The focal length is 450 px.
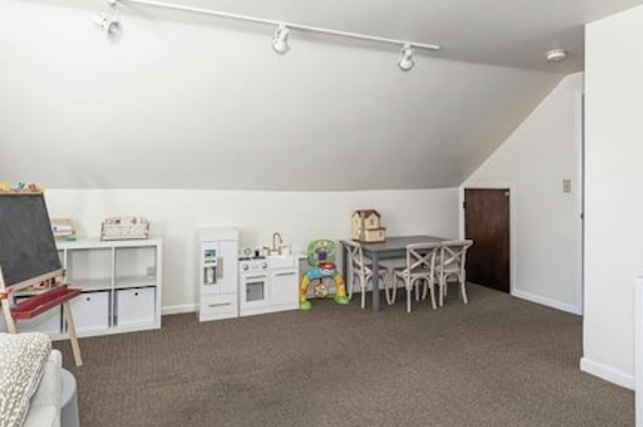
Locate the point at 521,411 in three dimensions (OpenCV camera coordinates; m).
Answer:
(1.19, 1.17, 2.65)

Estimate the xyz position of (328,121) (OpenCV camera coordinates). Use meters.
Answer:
(0.07, -0.91, 4.35)

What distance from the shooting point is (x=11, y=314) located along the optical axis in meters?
2.74

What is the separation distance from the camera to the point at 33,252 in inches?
128

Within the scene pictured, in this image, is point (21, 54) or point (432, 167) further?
point (432, 167)

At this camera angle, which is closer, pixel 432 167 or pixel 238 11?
pixel 238 11

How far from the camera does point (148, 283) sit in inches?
170

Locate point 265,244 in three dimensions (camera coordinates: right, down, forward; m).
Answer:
(-0.65, 0.36, 5.22)

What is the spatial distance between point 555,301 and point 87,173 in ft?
16.4

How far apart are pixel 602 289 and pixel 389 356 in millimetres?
1602

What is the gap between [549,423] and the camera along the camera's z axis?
2.51 m

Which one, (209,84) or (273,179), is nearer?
(209,84)

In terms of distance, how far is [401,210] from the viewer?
19.4 ft

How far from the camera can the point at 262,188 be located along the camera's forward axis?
5.15m

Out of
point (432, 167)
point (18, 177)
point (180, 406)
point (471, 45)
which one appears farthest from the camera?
point (432, 167)

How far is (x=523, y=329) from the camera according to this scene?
413cm

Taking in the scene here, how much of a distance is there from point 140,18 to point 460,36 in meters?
2.29

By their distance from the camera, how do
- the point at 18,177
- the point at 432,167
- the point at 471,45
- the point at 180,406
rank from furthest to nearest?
the point at 432,167
the point at 18,177
the point at 471,45
the point at 180,406

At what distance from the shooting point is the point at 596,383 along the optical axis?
3.01 m

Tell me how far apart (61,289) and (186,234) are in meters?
1.59

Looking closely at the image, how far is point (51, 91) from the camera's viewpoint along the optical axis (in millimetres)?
3446

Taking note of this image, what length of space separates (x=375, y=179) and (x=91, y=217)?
10.5 ft

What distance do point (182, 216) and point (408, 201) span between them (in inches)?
114
